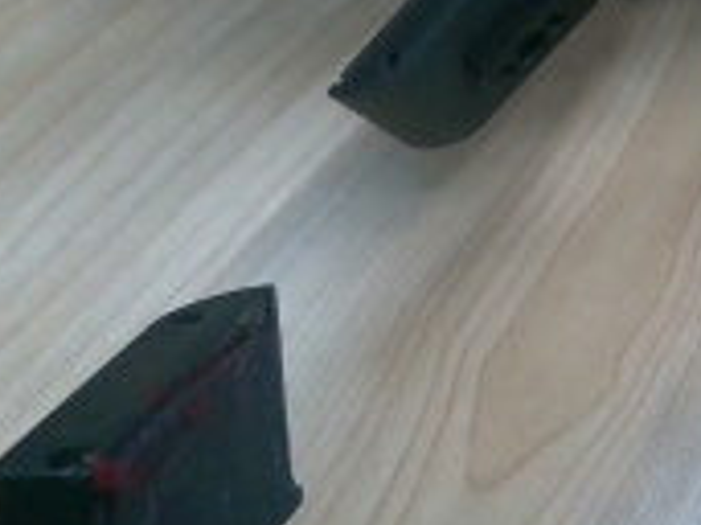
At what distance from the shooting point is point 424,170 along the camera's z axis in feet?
0.62

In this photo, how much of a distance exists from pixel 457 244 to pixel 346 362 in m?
0.04

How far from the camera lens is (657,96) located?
0.21 m

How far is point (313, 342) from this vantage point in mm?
163

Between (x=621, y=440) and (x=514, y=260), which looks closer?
(x=621, y=440)

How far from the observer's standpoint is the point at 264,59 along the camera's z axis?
0.680ft

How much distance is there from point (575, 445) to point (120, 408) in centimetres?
9.6

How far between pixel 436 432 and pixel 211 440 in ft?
0.25

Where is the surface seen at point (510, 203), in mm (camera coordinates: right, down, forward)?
(33, -12, 184)

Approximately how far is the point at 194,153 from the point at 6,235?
37mm

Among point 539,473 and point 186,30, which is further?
point 186,30

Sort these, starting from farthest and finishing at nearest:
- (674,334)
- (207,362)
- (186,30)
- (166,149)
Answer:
(186,30), (166,149), (674,334), (207,362)

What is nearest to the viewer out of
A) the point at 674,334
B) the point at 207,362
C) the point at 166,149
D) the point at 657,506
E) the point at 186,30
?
the point at 207,362

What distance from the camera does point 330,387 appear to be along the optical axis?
0.16 m

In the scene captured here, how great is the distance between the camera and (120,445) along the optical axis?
0.229ft

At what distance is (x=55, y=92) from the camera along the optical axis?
0.20 m

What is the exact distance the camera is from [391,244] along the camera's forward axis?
177 millimetres

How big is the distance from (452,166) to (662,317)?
5.5 cm

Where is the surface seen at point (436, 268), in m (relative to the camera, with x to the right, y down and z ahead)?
(0.017, 0.001, 0.173)

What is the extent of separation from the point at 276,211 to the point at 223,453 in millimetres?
101

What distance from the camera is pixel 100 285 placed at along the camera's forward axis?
0.17 metres

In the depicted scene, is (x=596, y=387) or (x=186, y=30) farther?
(x=186, y=30)

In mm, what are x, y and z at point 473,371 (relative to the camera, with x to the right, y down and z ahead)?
(22, 20, 159)
